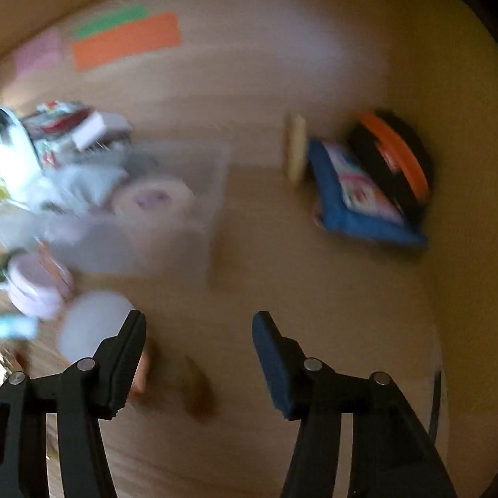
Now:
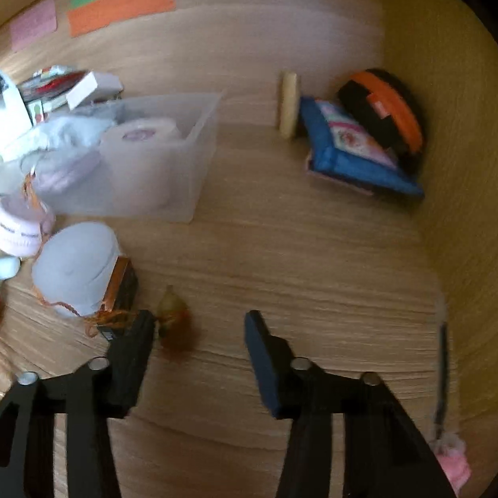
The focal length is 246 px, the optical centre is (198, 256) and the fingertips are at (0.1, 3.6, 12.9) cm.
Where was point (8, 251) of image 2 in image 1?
[28, 314]
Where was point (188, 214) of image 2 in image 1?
[203, 278]
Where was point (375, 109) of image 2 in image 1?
[383, 158]
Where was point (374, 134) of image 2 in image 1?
[381, 185]
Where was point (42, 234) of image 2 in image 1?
[62, 300]
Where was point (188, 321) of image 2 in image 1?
[207, 388]
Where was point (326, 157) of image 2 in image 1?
[335, 216]
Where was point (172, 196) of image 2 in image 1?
[188, 263]
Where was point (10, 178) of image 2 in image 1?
[21, 229]
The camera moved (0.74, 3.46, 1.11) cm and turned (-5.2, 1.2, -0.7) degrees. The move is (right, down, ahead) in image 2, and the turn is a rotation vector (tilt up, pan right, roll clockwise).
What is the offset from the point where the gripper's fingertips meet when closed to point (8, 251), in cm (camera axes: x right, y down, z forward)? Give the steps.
In image 1: (28, 314)
Lens distortion: too large to triangulate
Estimated depth ~ 15.7 cm
Right of the camera ~ -15.6 cm
Down from the camera ~ -0.4 cm
Offset = (right, down, depth) - fingertips = (-15.6, -0.4, 15.7) - (0.1, 3.6, 12.9) = (-15.7, -4.0, 2.8) cm
Would closing now pinch that exact spot? no
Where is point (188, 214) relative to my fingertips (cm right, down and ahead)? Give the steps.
In image 1: (203, 278)
Lens distortion: small
Corrected for the turn = (203, 278) rotated by (5.2, -1.2, 0.7) degrees = (198, 256)
Disparity in y = 256 - 214 = 42 px
Pixels from centre = 256 - 256 = 0 px
Depth = (focal length * move down - pixels from centre * move ahead) / disparity = (246 * 3.46 - 0 * 1.11) / 42 = (851.16 - 0) / 42 = 851.16 / 42 = 20.3 cm
Right of the camera ~ -0.9 cm
Down from the camera ~ -3.6 cm
Offset = (right, down, depth) - fingertips = (-0.9, -3.6, 20.3) - (0.1, 3.6, 12.9) = (-1.0, -7.2, 7.4) cm
Would closing now pinch that exact spot? no
